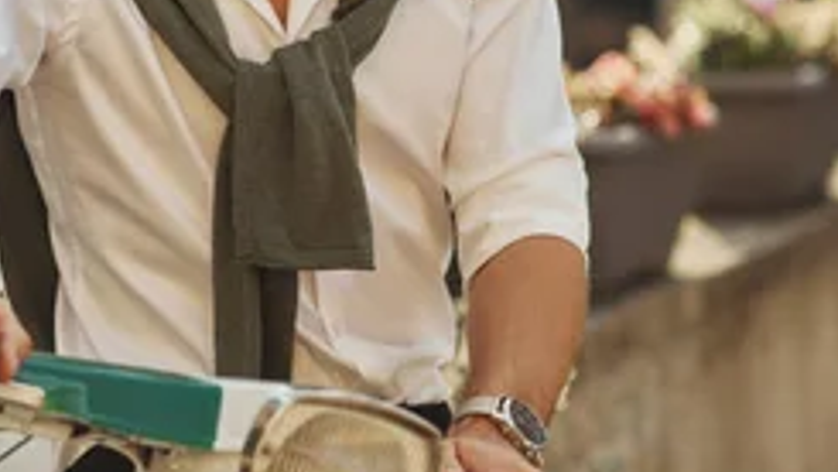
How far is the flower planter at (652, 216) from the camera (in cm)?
516.8
